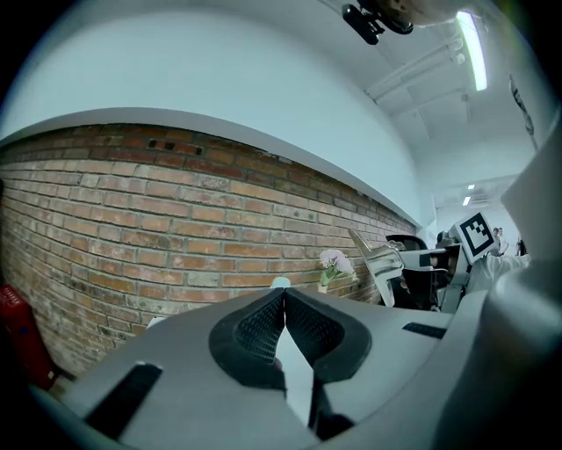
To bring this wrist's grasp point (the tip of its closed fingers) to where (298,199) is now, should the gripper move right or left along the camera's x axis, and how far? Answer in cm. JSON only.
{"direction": "right", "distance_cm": 6.8}

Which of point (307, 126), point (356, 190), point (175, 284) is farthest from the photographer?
point (356, 190)

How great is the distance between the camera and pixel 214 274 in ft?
1.378

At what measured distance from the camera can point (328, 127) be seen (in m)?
0.536

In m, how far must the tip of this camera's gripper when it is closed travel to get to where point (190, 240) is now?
0.423

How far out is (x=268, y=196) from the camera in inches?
21.07

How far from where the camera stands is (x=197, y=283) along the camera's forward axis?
1.278 feet

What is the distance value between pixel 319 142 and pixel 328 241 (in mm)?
478

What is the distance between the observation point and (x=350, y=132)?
0.625m

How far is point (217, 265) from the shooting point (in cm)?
42.8

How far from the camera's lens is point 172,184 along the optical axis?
1.223ft

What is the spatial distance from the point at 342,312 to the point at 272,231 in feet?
1.574

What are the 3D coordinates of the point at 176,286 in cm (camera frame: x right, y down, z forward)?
(-35.7, 21.0, 35.5)

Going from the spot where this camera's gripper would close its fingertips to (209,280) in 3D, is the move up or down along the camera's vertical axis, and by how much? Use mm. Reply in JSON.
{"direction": "down", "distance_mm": 145}

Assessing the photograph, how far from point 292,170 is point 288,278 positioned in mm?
494

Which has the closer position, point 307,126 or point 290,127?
point 290,127

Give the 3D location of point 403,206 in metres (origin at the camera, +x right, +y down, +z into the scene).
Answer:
(1.166, -0.172, 1.000)

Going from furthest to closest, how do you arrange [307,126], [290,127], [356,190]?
[356,190]
[307,126]
[290,127]

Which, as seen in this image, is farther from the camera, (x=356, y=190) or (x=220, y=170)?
(x=356, y=190)

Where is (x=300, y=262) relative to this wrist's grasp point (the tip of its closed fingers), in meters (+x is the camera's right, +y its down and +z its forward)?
(0.079, 0.121, 0.475)

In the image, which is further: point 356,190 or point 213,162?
point 356,190

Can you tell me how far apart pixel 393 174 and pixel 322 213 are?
2.900ft

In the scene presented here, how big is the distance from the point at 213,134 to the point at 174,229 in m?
0.367

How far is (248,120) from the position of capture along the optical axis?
0.363m

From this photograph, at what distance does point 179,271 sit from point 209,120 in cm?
50.2

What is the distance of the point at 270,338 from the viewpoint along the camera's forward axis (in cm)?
7.4

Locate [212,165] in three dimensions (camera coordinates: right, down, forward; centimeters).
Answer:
(-25.7, -21.9, 44.0)
